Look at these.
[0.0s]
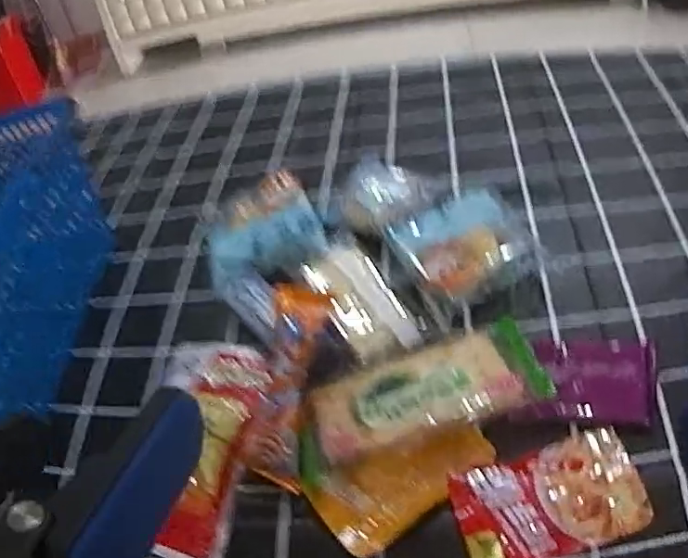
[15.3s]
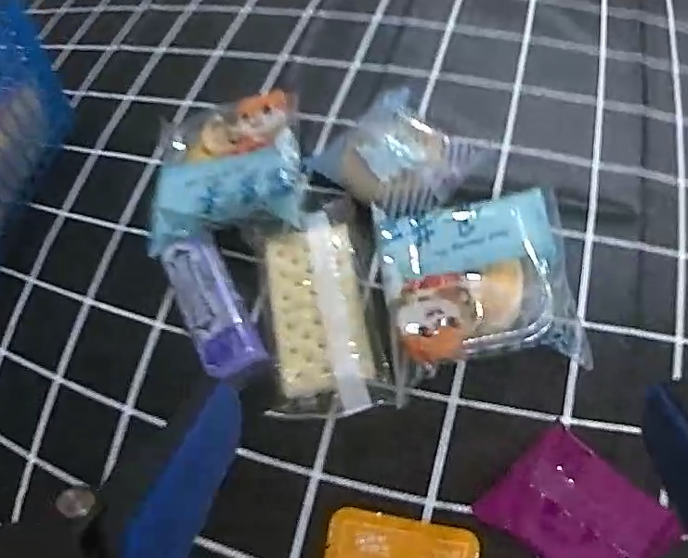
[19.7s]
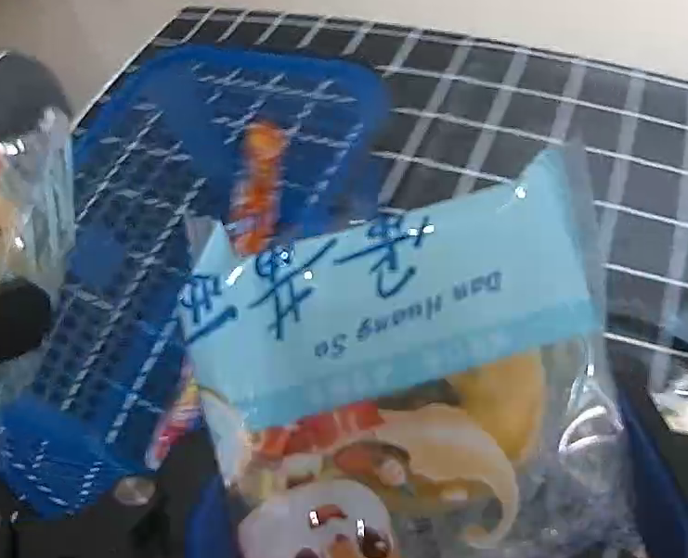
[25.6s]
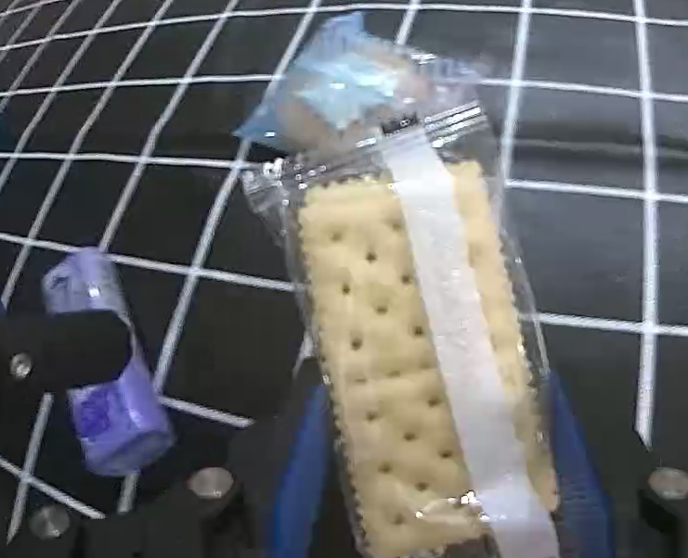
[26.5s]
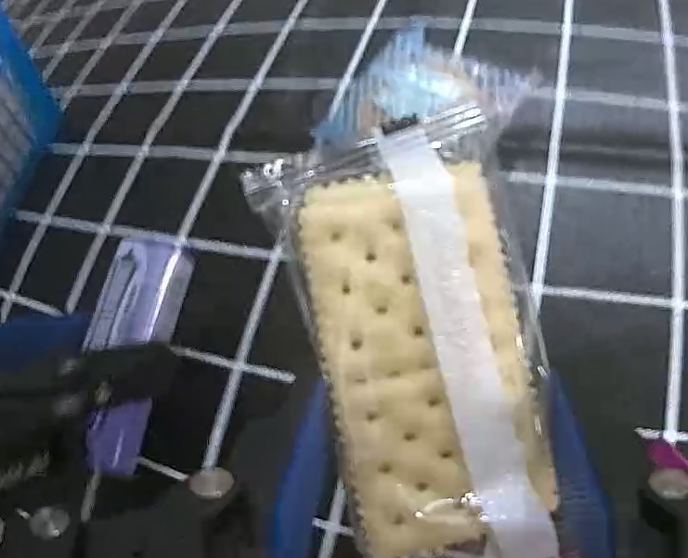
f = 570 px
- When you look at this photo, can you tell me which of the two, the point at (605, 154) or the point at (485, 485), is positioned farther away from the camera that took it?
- the point at (605, 154)
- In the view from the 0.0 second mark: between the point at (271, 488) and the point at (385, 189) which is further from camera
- the point at (385, 189)
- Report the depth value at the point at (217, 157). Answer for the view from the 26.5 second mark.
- 26.8 centimeters
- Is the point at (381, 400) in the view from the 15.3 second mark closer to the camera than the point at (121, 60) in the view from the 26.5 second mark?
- yep
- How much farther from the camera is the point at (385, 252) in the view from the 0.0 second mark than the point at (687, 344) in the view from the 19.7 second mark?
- 9.1 centimeters
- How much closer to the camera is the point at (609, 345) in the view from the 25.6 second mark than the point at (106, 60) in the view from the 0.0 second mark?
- 172.0 centimeters
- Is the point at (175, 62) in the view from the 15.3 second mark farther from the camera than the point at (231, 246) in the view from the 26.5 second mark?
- yep
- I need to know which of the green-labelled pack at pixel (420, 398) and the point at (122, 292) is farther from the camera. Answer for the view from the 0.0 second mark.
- the point at (122, 292)
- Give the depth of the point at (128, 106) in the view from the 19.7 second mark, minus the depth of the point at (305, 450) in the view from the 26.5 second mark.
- 21.6 centimeters
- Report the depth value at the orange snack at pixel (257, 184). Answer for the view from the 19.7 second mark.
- 33.2 centimeters
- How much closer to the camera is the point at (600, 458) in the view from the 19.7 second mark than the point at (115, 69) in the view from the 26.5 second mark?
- 25.0 centimeters
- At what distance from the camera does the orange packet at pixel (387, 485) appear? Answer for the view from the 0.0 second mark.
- 25.9 centimeters
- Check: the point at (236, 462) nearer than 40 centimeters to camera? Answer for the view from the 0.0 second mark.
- yep
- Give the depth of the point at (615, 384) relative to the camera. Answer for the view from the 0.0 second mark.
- 26.3 centimeters
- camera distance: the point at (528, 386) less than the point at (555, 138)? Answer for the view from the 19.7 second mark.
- yep
